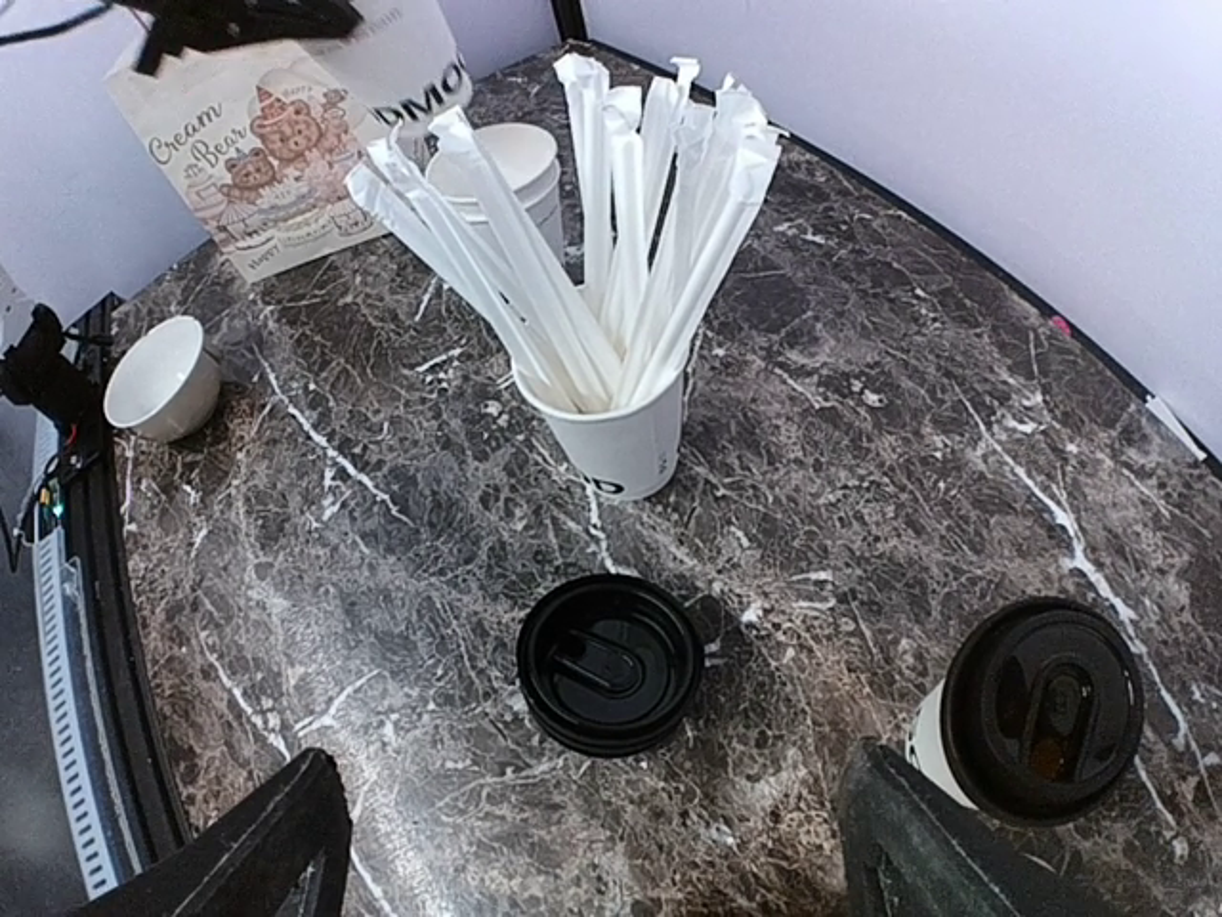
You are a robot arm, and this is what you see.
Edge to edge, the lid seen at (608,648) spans 87 millimeters.
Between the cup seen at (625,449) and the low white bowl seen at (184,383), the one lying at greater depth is the low white bowl.
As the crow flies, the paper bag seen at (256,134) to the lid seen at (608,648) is 494 millimeters.
